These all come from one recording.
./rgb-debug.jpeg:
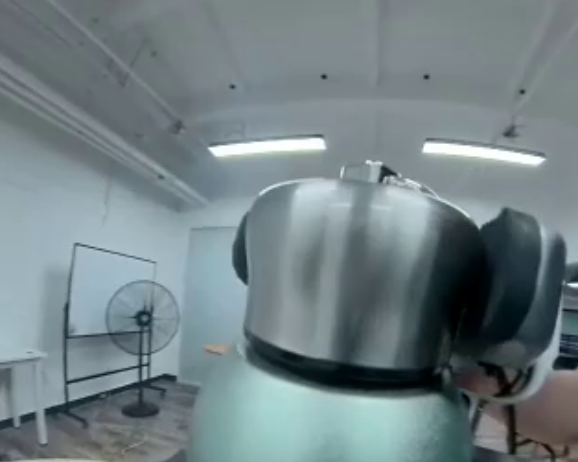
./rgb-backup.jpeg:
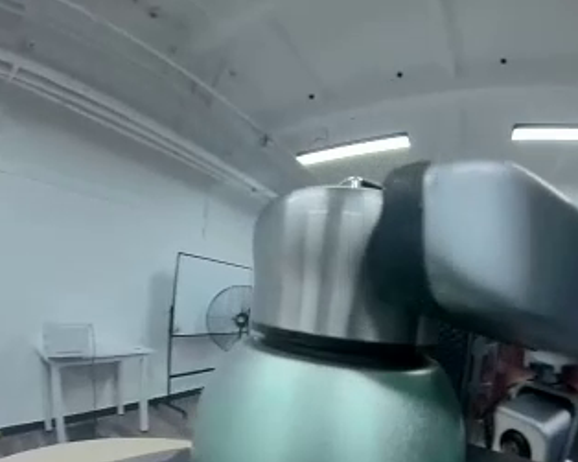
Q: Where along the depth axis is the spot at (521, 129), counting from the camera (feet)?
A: ~6.5 feet
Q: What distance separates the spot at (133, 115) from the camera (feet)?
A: ~7.5 feet
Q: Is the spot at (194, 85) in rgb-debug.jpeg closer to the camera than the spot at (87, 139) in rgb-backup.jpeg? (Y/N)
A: N
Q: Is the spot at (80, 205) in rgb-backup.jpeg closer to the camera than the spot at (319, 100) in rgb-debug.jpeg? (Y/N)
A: Y
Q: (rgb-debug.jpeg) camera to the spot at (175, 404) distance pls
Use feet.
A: ~8.9 feet
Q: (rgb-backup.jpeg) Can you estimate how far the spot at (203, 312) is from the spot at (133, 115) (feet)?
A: ~6.8 feet
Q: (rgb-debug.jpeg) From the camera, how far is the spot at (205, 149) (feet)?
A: ~12.9 feet
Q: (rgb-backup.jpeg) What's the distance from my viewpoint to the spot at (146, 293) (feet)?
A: ~9.0 feet
